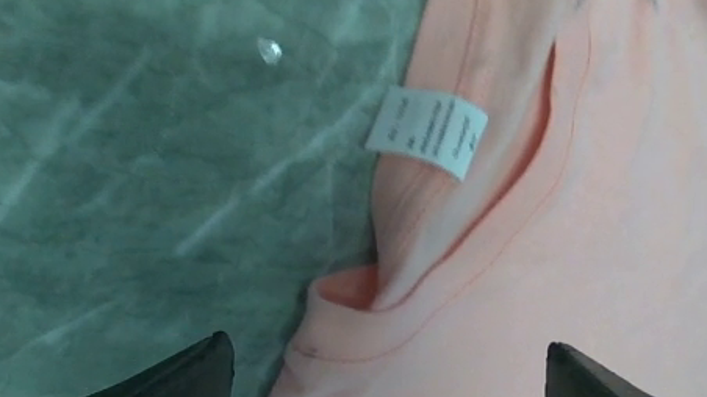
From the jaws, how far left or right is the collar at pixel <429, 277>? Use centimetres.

1.2 cm right to line up with the collar at pixel <429, 277>.

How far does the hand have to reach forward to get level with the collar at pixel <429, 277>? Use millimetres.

Around 63 mm to go.

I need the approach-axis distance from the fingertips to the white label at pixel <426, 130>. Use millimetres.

The white label at pixel <426, 130> is 79 mm ahead.

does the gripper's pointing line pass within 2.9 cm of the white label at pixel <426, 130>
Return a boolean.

true

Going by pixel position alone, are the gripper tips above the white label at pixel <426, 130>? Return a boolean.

False.

